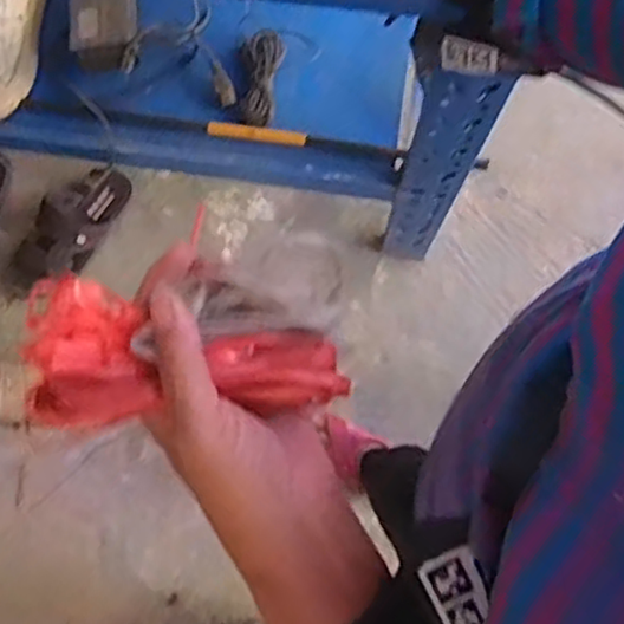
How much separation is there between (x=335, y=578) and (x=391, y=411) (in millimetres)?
941

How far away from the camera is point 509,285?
51.52 inches

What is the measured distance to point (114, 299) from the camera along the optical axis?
324 millimetres

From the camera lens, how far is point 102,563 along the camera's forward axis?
126.6 centimetres

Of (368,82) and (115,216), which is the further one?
(115,216)

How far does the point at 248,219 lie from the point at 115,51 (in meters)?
0.44

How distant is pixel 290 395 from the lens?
0.33 meters

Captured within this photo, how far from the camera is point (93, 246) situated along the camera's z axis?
4.207ft

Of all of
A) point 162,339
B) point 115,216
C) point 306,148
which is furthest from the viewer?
point 115,216

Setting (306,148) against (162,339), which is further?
(306,148)

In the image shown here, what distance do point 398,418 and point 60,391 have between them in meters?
0.98

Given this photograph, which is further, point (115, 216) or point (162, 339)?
point (115, 216)

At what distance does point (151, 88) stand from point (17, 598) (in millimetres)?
809

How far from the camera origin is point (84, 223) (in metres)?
1.28

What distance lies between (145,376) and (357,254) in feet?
3.29

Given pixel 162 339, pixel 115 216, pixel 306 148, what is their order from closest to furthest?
pixel 162 339 → pixel 306 148 → pixel 115 216

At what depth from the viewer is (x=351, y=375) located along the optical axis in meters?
1.26

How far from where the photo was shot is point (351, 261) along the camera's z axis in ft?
4.29

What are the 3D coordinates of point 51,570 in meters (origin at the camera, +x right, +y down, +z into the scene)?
(-0.408, 0.393, 1.251)

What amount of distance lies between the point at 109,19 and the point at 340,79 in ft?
1.05

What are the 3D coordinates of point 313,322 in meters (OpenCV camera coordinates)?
(0.000, 0.003, 0.349)

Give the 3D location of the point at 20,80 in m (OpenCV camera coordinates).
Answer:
(-0.402, -0.320, 1.015)

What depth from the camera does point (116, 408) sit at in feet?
1.06
